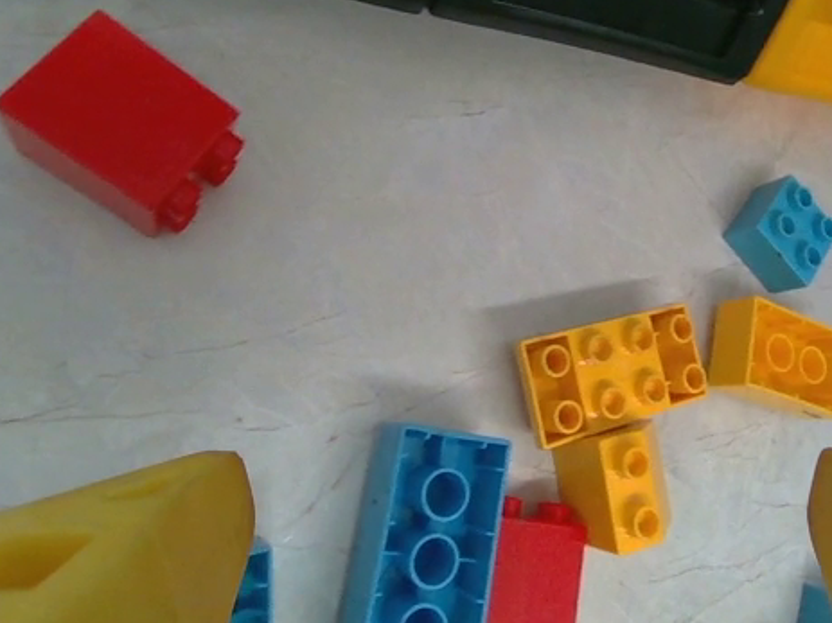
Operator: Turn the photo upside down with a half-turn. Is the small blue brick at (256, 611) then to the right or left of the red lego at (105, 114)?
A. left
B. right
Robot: A.
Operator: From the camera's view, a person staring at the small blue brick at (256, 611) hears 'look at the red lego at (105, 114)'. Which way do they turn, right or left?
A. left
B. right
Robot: A.
